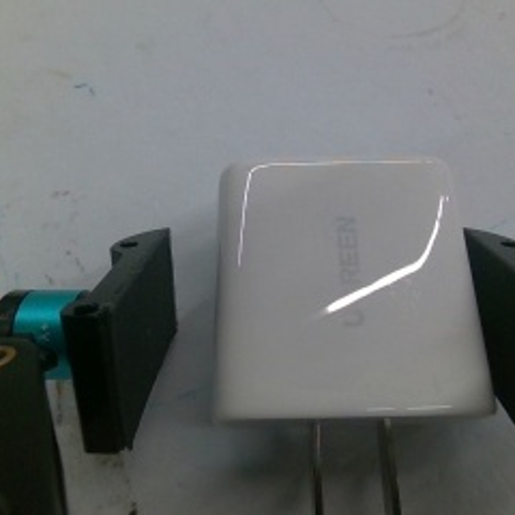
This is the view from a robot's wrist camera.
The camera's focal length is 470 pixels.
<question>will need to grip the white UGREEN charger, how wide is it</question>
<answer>4.0 centimetres</answer>
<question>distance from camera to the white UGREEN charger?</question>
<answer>7.1 centimetres</answer>
